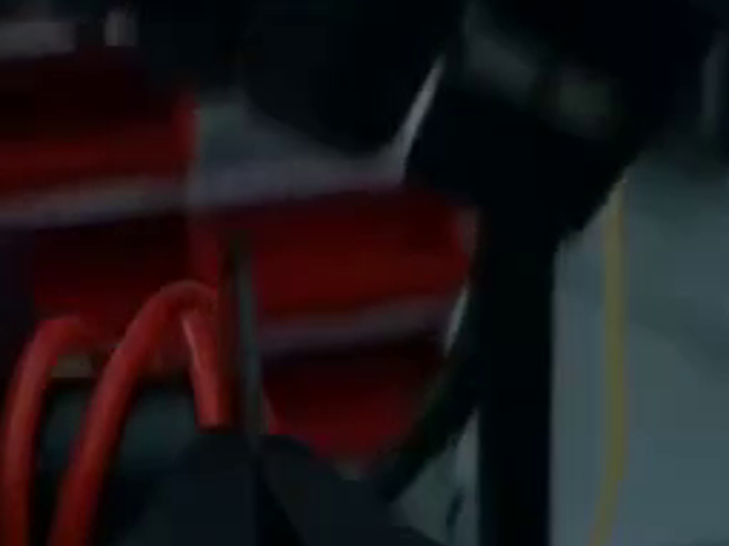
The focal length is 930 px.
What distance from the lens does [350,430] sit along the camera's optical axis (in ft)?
6.636

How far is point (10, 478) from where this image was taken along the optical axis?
99 mm

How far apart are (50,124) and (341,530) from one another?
192.2 cm

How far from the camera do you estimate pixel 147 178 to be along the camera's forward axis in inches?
72.70

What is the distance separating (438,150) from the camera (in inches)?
8.13

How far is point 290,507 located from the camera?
0.084 meters

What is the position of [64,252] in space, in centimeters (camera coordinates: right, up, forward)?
(-64.4, 4.5, 191.6)

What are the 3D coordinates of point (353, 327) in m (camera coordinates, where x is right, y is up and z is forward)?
(-0.033, -0.116, 1.996)

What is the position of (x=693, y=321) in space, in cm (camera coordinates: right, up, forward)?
(119.1, -18.7, 374.4)

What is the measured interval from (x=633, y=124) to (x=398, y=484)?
39.9 cm

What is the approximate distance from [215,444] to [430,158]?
0.120 m

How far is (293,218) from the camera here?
6.806 ft

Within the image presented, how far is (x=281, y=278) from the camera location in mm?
1979

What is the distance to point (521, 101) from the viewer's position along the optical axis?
20.6cm

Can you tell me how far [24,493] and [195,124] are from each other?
1.862 m

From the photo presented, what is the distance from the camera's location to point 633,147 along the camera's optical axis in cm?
20.7
